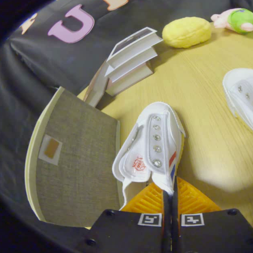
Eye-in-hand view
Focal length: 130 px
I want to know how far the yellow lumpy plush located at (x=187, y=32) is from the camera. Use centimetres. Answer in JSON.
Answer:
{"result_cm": 25.1}
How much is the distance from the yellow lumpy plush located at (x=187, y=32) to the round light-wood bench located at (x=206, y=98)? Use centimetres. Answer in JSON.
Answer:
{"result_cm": 25.0}
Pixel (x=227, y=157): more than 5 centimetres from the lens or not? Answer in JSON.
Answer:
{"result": true}
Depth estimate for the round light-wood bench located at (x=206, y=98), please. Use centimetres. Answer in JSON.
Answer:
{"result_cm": 20.1}
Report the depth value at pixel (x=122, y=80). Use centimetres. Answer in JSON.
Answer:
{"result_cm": 38.1}
